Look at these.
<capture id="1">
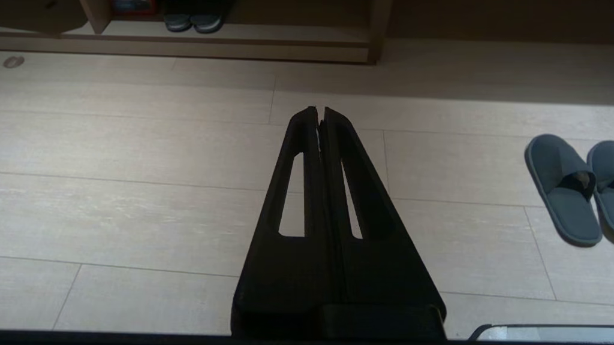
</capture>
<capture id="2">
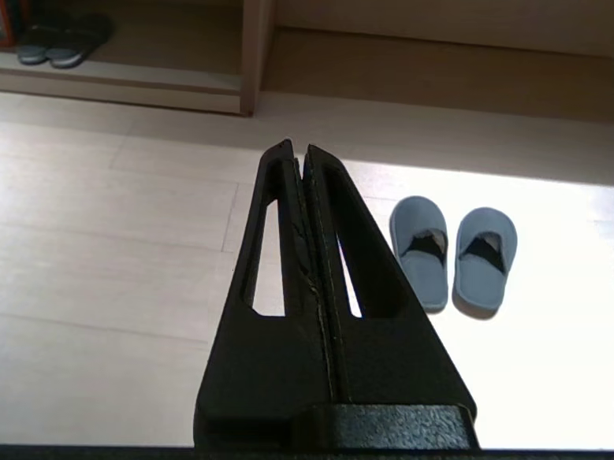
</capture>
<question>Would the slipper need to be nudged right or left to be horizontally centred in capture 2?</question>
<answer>Left</answer>
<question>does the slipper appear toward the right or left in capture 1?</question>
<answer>Right</answer>
